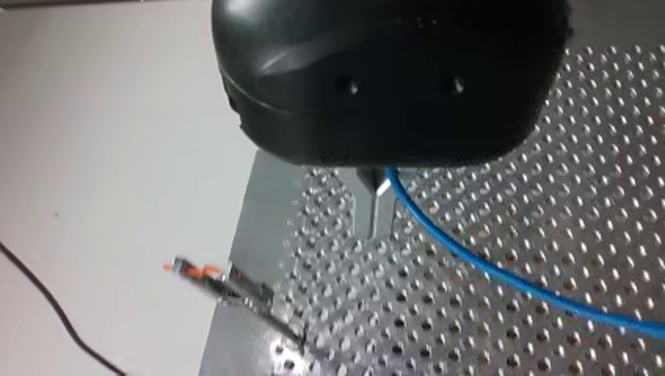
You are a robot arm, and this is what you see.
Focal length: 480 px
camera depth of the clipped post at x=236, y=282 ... 9.2 inches
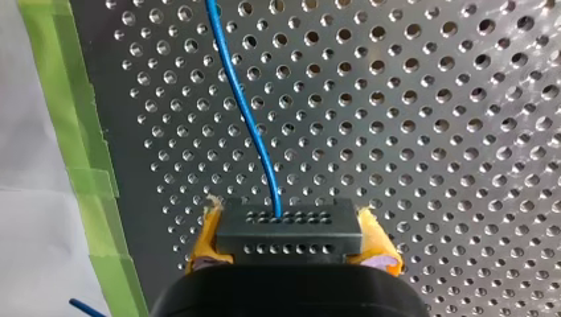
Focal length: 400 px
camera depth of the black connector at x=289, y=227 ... 4.5 inches
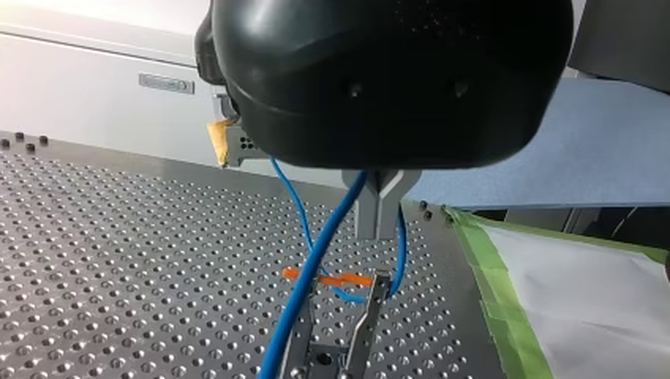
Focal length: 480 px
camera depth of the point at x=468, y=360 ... 15.3 inches
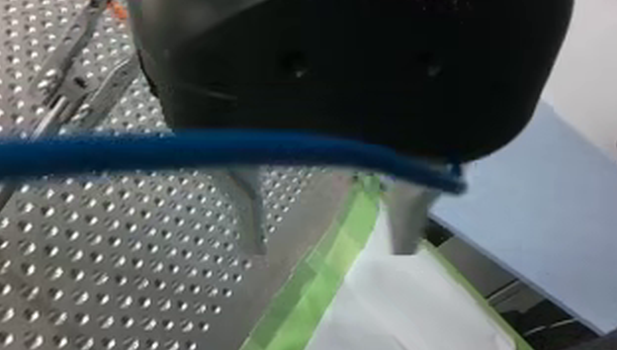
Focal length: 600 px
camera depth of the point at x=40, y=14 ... 18.6 inches
